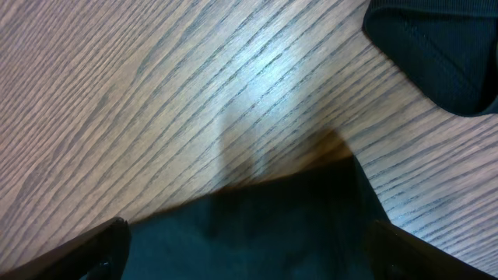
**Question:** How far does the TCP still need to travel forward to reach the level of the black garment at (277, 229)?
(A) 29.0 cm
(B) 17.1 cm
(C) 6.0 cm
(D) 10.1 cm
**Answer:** C

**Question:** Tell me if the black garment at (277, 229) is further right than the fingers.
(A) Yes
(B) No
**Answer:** A

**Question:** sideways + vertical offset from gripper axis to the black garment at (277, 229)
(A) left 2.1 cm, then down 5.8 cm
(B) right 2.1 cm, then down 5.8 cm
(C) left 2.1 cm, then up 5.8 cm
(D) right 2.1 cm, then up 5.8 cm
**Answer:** B

